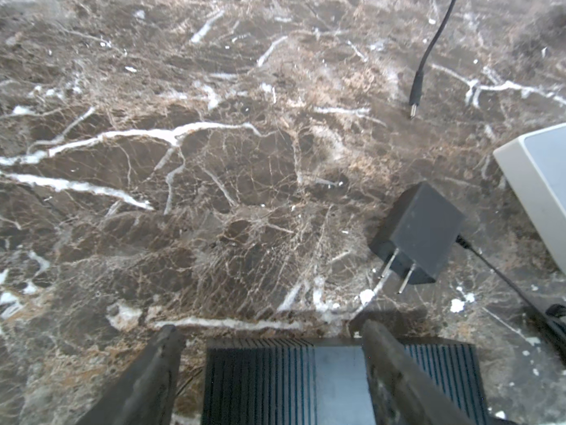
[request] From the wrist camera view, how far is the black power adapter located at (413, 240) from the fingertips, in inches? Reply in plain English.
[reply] The black power adapter located at (413, 240) lies roughly 4.3 in from the fingertips.
